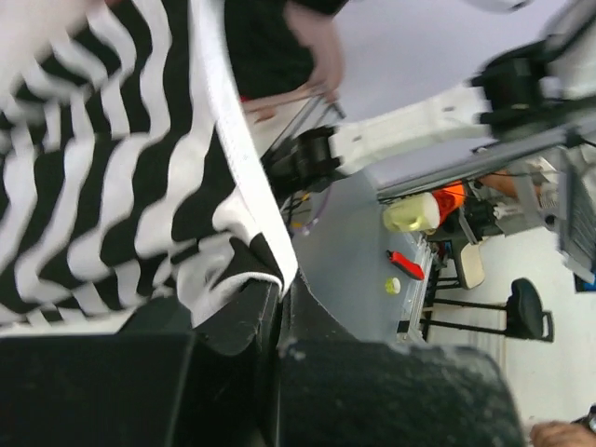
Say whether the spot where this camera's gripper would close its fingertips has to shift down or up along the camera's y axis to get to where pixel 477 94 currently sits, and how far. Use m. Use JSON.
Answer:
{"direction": "up", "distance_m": 0.174}

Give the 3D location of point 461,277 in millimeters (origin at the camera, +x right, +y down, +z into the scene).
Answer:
(1099, 334, 2420)

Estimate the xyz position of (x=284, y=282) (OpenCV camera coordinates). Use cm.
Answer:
(-0.4, 1.7, 11.5)

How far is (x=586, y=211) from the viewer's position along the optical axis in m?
0.623

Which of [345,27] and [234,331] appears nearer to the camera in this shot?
[234,331]

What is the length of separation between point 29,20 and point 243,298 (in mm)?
474

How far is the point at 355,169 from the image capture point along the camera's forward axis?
0.527m

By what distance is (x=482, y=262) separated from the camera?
9.071ft

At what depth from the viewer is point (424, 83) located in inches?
28.41

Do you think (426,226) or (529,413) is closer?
(426,226)

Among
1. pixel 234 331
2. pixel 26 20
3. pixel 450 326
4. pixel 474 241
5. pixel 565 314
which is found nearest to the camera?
pixel 234 331

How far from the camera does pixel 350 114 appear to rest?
2.753ft

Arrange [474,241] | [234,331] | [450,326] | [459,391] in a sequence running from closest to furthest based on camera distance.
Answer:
[459,391] → [234,331] → [474,241] → [450,326]

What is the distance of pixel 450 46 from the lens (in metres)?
0.660

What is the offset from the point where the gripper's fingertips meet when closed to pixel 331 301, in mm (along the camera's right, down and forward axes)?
(70, 120, 535)

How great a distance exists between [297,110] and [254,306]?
0.683 m

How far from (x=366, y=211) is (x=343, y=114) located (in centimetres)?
23.3

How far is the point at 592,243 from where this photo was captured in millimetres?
639

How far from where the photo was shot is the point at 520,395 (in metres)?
2.067

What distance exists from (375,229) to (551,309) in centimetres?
208.9

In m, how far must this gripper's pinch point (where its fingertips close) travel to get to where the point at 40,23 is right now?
0.451

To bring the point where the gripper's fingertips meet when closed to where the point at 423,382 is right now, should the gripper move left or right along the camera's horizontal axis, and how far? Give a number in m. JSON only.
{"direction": "right", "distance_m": 0.016}

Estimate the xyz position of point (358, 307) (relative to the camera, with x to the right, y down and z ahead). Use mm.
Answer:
(126, 163, 744)

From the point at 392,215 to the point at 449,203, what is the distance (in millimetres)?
284

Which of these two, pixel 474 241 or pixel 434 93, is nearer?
pixel 434 93

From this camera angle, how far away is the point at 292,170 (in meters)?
0.572

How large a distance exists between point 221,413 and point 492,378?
3.6 centimetres
